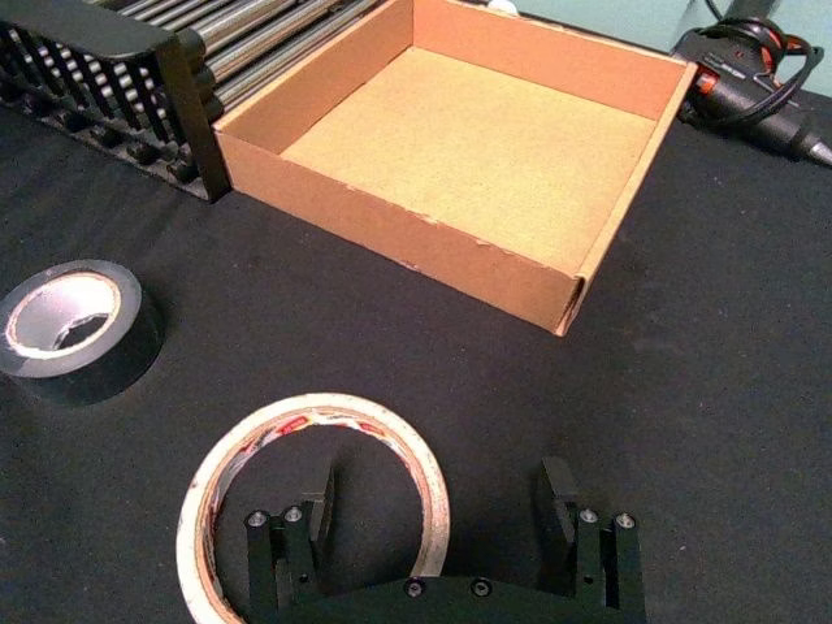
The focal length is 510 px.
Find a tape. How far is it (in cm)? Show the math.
Location: (82, 325)
Edge pixels: (81, 260), (81, 403)
Span in the image = 403 - 260 = 143 px
True span ≈ 6.2 cm
Depth = focal length · true span / span in the image = 510 · 6.2 / 143 = 22.1 cm
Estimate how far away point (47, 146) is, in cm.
31.1
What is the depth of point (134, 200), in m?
0.282
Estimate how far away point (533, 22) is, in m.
0.332
